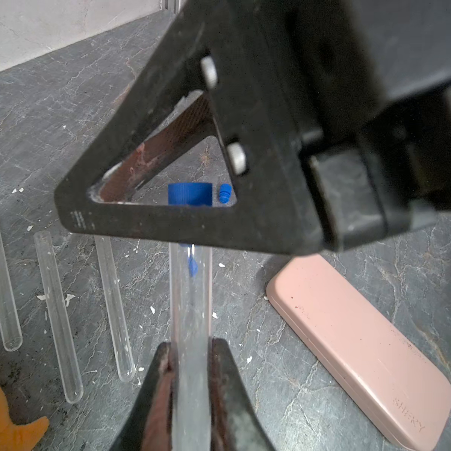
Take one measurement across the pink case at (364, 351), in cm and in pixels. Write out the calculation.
True size: about 7.2 cm
Edge pixels: (335, 379), (393, 325)
Size in pixels = sqrt((393 - 335)^2 + (379 - 325)^2) = 79 px
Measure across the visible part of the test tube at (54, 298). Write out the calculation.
True size: about 15.5 cm
Edge pixels: (41, 231), (76, 402)
Size in pixels = sqrt((76 - 41)^2 + (402 - 231)^2) = 175 px
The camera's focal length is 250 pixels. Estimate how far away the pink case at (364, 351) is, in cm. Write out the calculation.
Depth = focal length * true size / size in pixels = 250 * 7.2 / 79 = 22.8 cm
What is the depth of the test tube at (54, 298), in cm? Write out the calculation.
Depth = focal length * true size / size in pixels = 250 * 15.5 / 175 = 22.1 cm
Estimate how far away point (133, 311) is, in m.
0.246
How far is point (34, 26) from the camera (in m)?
0.416
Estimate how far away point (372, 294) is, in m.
0.284
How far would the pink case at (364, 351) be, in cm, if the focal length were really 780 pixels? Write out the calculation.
Depth = focal length * true size / size in pixels = 780 * 7.2 / 79 = 71.1 cm
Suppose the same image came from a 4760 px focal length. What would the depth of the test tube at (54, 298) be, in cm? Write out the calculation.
Depth = focal length * true size / size in pixels = 4760 * 15.5 / 175 = 421.6 cm
